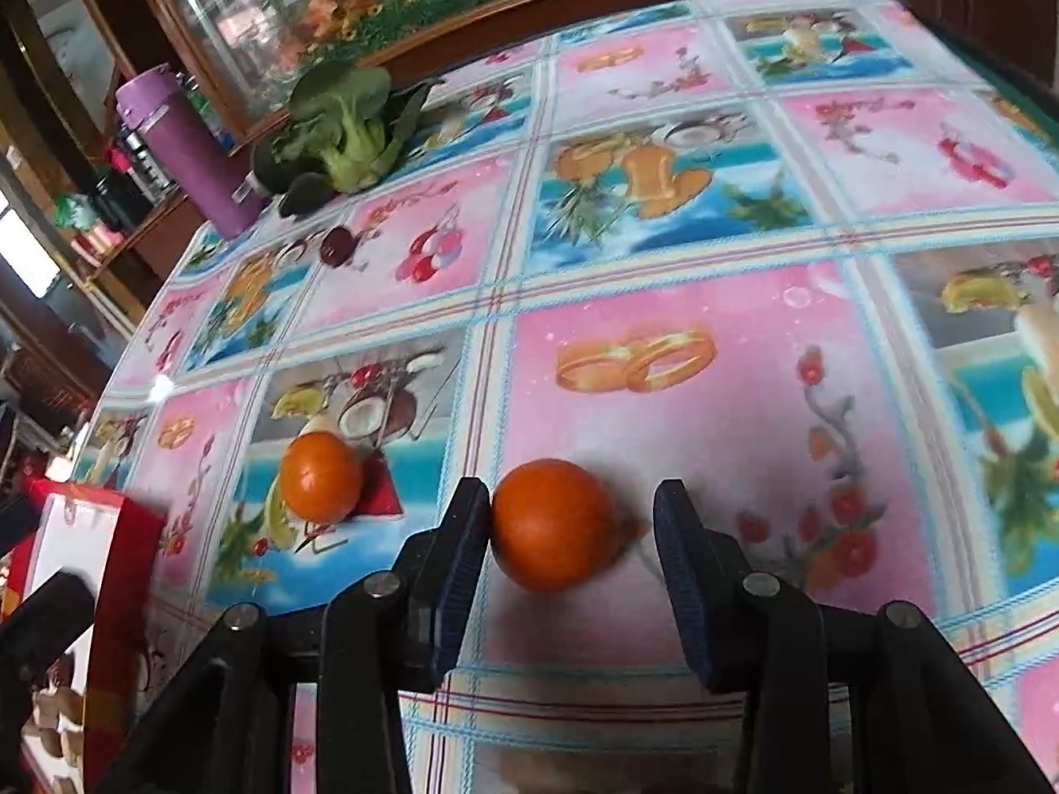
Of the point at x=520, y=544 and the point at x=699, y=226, the point at x=520, y=544 is higher.
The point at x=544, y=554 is 28 millimetres above the tabletop.
